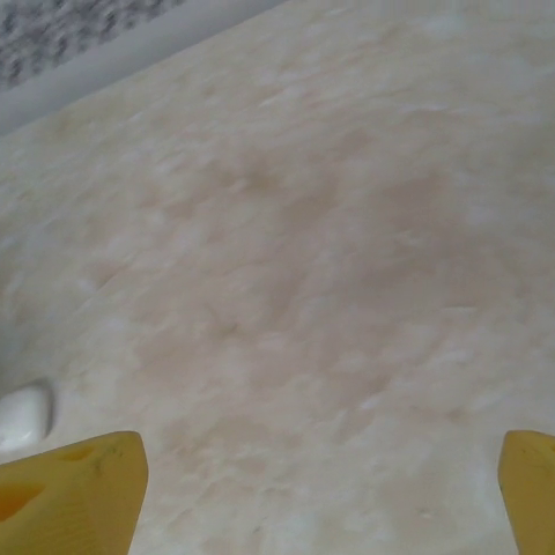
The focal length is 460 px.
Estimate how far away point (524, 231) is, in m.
0.304
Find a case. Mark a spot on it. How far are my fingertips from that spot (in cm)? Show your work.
Where the fingertips would meet: at (323, 454), depth ≈ 9.3 cm
Case: at (22, 417), depth ≈ 34.6 cm
Forward = object depth − fingertip depth = 34.6 − 9.3 = 25.3 cm
Right of the fingertips ≈ -23.0 cm
Down from the fingertips ≈ 6.9 cm
Straight-line distance = √(forward² + right² + down²) = √(25.3² + (-23.0)² + 6.9²) = 34.9 cm
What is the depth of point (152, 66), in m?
0.505
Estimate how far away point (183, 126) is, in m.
0.449
